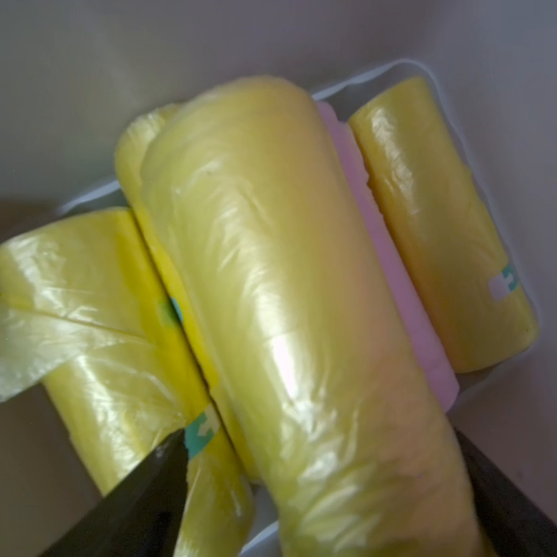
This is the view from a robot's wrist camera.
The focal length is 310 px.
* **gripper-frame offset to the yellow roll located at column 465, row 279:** 6.7 cm to the right, 2.3 cm up, 6.3 cm forward.
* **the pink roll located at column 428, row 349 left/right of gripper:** Right.
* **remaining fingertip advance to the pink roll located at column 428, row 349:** 4.5 cm.
